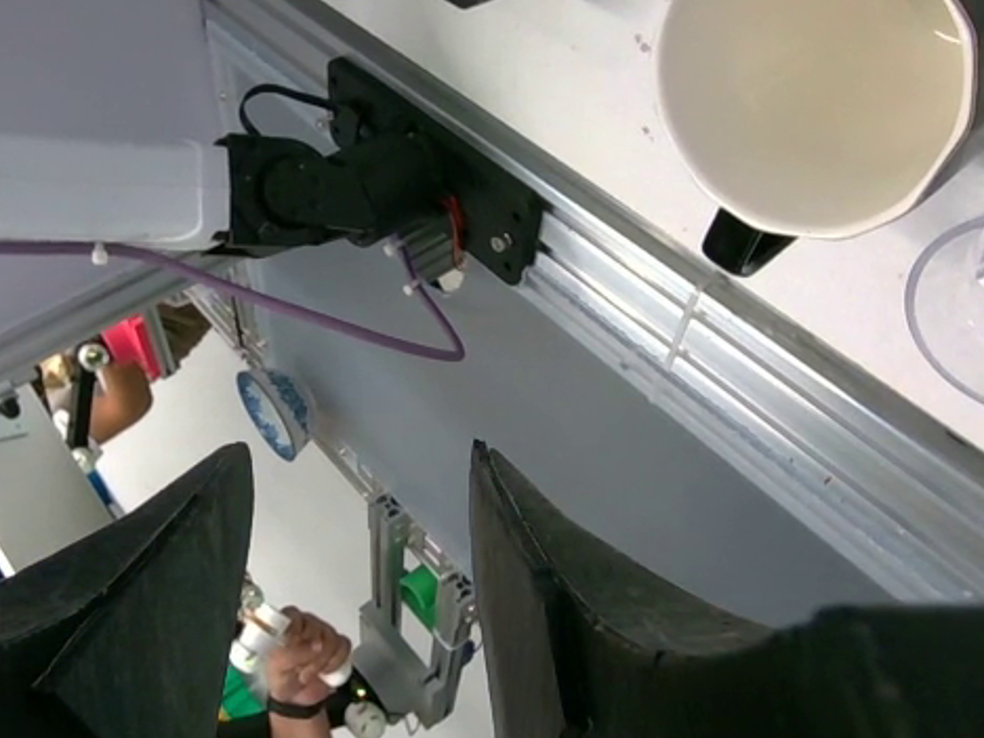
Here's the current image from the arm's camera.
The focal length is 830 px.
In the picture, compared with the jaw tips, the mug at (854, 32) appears higher.
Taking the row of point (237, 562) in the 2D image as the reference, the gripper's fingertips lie above it.
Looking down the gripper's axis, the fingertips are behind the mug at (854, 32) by 15.3 centimeters.
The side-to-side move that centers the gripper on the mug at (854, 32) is 14.5 centimeters right.
